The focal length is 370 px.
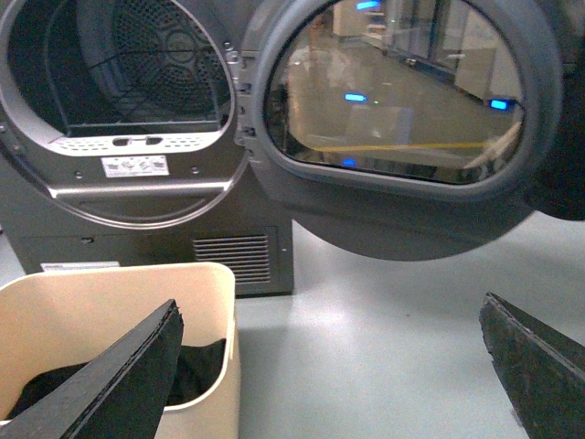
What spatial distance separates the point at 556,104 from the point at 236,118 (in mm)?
468

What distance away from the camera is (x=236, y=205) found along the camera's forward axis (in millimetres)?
728

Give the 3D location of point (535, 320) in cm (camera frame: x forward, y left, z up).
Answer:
(8.1, -5.5, -2.2)

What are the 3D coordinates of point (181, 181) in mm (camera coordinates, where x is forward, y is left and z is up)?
(716, 219, 84)

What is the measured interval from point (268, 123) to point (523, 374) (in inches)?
19.95

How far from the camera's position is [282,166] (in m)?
0.58

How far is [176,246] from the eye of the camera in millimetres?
773

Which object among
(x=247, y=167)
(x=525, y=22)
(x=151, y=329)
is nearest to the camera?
(x=151, y=329)

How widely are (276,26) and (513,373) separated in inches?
20.10

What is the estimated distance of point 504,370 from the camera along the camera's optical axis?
8.9 centimetres

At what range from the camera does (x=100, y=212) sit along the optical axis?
0.73 metres

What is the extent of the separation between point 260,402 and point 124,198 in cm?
46.6

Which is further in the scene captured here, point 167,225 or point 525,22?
point 167,225

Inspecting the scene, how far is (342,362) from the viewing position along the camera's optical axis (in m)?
0.71

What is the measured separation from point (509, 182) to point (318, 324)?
50.2cm

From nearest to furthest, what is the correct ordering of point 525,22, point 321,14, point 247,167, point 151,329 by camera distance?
point 151,329
point 525,22
point 321,14
point 247,167

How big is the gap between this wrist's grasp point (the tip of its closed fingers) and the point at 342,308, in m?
0.78

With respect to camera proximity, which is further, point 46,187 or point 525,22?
point 46,187

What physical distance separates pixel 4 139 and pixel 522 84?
825 millimetres

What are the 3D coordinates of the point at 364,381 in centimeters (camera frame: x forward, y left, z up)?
(66.9, -13.2, -29.1)

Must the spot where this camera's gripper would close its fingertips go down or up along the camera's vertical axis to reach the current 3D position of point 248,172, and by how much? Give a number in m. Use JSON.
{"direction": "up", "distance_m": 0.121}

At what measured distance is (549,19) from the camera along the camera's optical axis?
0.37 metres

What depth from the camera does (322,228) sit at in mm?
674

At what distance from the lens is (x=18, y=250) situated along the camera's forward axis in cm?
75.6

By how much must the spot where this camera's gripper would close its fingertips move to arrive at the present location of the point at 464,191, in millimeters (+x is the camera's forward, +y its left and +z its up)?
(373, -217, 65)

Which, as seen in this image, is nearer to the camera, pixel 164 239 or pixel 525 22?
pixel 525 22

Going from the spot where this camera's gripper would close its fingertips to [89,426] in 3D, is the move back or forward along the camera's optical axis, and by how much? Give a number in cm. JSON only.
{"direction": "back", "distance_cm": 3.8}
